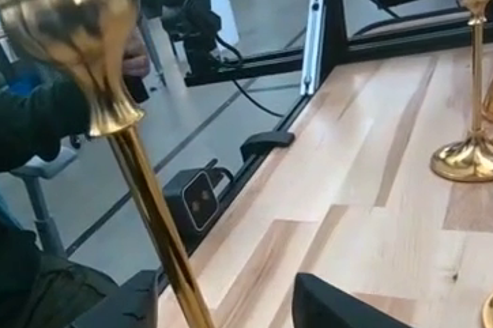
Input: Give the distance from the end effector fingertips to the tall candle stick holder at column 478, row 158. Tell me briefly.
Output: 33.6 cm.
